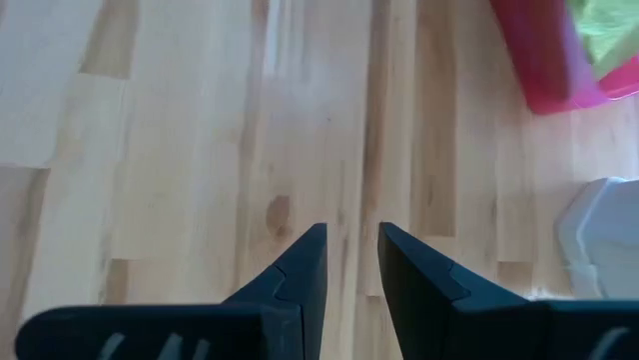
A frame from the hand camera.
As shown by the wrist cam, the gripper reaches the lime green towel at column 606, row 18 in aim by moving up.
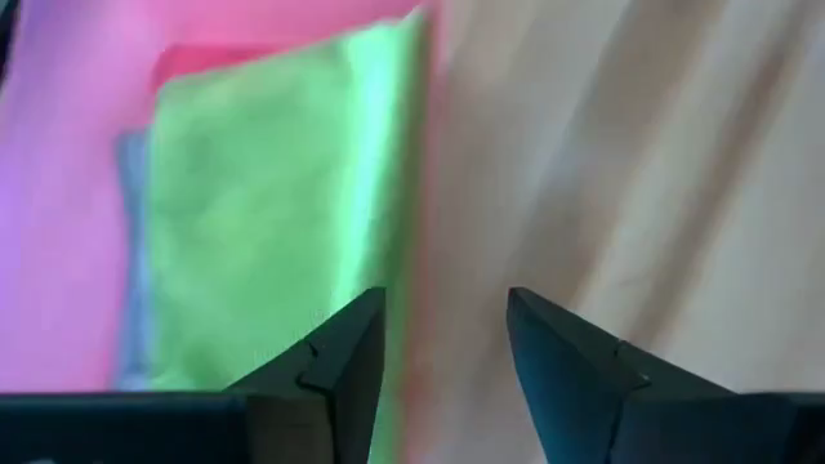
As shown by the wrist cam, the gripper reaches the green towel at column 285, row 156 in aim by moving up.
